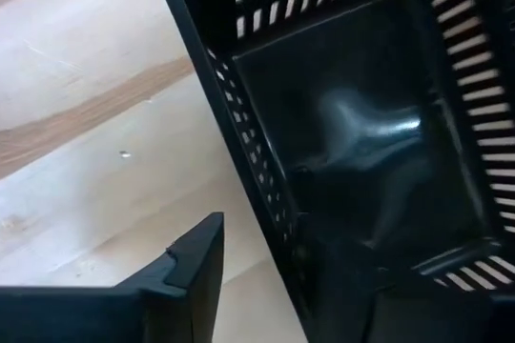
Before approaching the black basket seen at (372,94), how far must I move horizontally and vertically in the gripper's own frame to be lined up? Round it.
Right by 5 cm; up by 4 cm.
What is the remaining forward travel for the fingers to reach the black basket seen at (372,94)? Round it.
5 cm.
